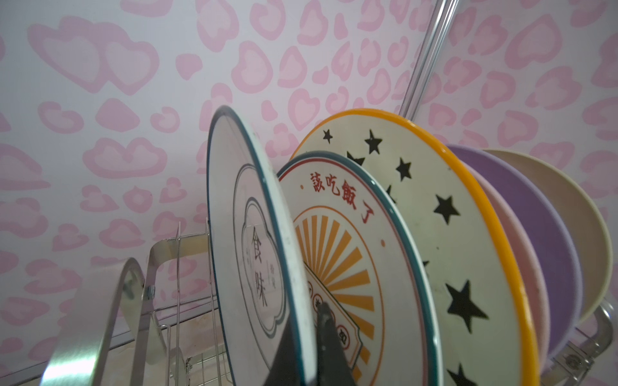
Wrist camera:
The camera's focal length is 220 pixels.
Query: please estimate depth for the point at <397, 171>
Roughly is fine.
Result: around 12 cm
Query: please estimate depth for the point at <509, 305>
Roughly is fine.
Result: around 8 cm
Query: please estimate depth for the point at <125, 51>
Roughly is fine.
Result: around 29 cm
Query: please estimate depth for the point at <294, 27>
Roughly is fine.
Result: around 37 cm
Query: please estimate depth for the point at <152, 276>
Roughly is fine.
Result: around 21 cm
Query: please estimate depth for the point at <186, 238>
Roughly is fine.
Result: around 24 cm
Query: Quick one: depth of the point at <555, 55>? Roughly is fine.
Result: around 36 cm
Query: What is the distance between the point at <152, 276> and the point at <294, 27>, measured point to point? Roughly is fine.
Result: around 40 cm
